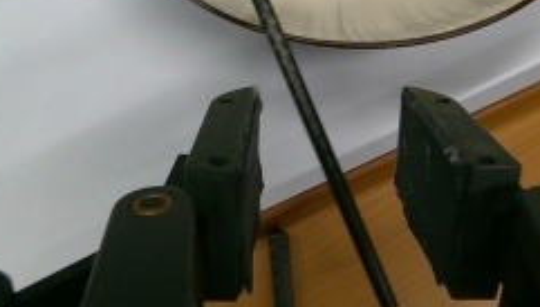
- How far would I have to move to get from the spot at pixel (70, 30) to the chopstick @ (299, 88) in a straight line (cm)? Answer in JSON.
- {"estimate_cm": 9.1}
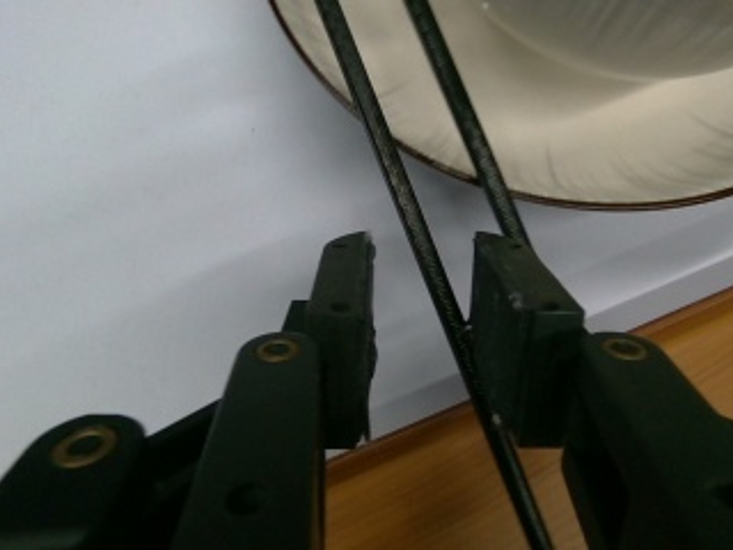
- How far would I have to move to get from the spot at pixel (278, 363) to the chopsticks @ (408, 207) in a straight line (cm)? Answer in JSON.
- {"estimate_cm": 4.2}
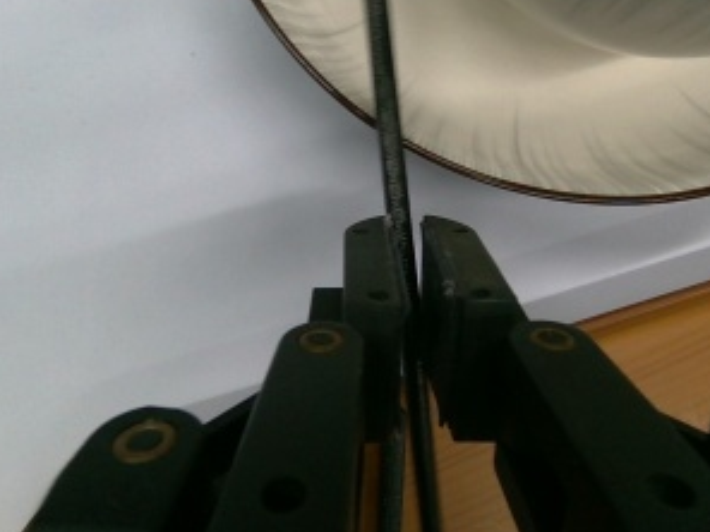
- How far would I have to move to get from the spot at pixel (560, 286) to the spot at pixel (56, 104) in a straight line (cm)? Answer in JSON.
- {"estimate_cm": 14.1}
